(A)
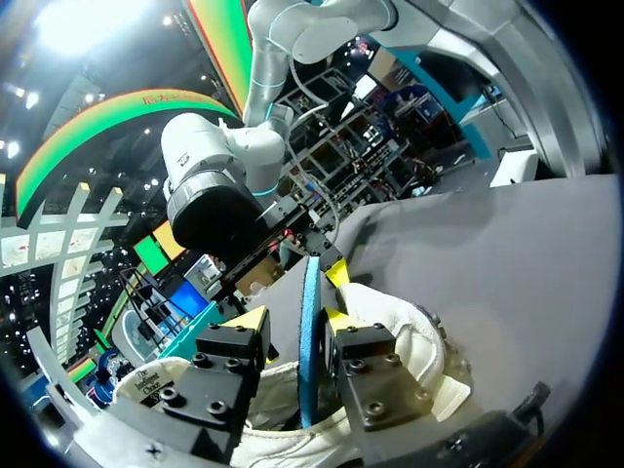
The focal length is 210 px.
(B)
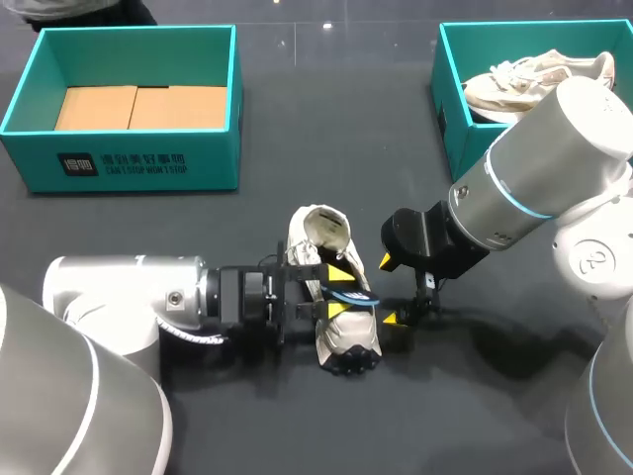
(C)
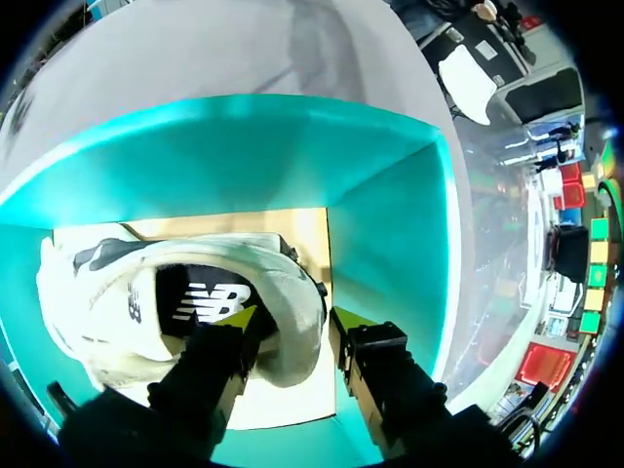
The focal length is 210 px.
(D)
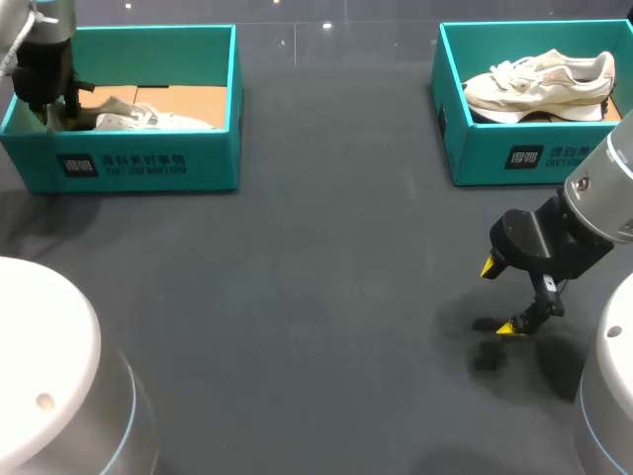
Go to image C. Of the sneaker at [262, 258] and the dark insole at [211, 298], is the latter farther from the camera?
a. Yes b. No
a. Yes
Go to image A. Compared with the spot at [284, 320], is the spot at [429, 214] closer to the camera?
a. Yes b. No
a. Yes
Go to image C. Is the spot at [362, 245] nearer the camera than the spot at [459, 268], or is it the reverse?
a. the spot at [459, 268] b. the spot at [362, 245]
a. the spot at [459, 268]
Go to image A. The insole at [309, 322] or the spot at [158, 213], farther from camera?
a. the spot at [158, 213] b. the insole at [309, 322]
a. the spot at [158, 213]
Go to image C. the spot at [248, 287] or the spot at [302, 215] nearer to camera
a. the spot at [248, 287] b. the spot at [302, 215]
a. the spot at [248, 287]
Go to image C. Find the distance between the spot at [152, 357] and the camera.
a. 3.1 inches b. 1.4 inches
a. 3.1 inches
